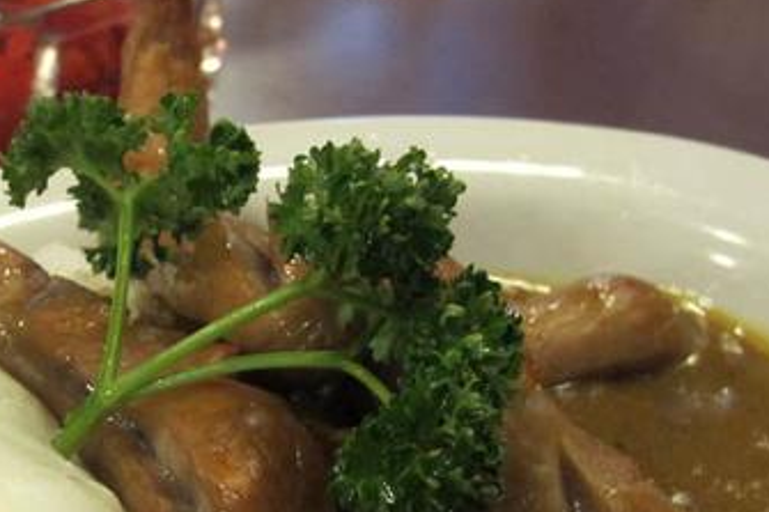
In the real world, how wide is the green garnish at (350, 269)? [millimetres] 59
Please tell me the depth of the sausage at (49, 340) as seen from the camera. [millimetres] 258
